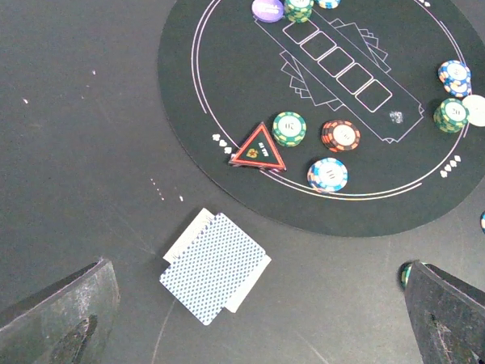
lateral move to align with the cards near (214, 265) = 4.6 centimetres left
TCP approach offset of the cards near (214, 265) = 16.2 centimetres
